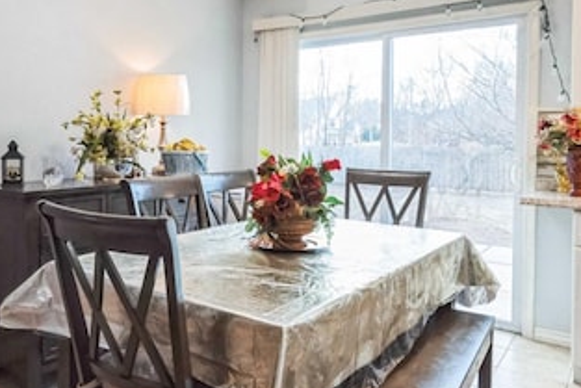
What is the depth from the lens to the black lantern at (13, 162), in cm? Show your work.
Edges: (12, 139), (12, 185)
Real size parallel to the image plane ≈ 22.7 cm
Size in the image = 185 − 139 = 46 px
Focal length ≈ 530 px
Depth = focal length × real size ÷ size in the image = 530 × 22.7 ÷ 46 = 261.5 cm
